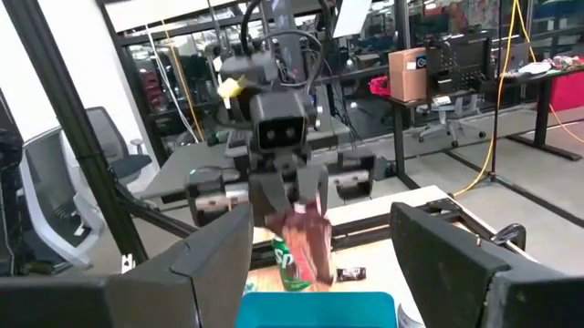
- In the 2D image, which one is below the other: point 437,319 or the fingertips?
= point 437,319
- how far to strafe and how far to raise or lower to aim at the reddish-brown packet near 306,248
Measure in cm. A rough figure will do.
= left: 1, down: 7
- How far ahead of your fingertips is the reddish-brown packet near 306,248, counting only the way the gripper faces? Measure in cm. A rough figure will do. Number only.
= 7
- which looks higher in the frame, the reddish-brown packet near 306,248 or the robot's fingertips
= the robot's fingertips
